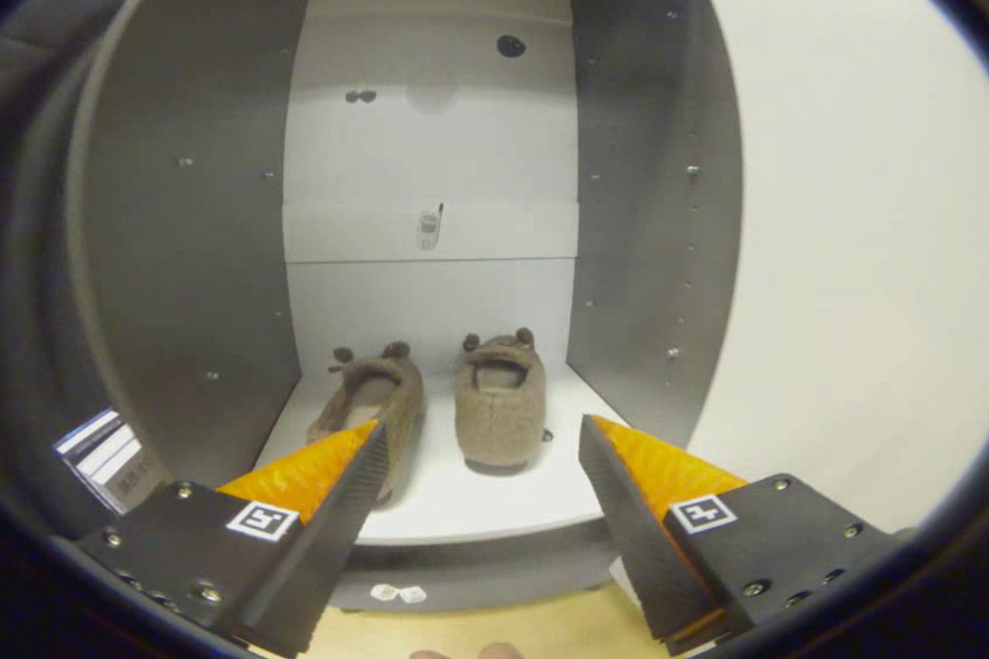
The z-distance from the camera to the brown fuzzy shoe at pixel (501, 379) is 34.3 centimeters.
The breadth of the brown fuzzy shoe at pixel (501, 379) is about 6.6 centimeters.
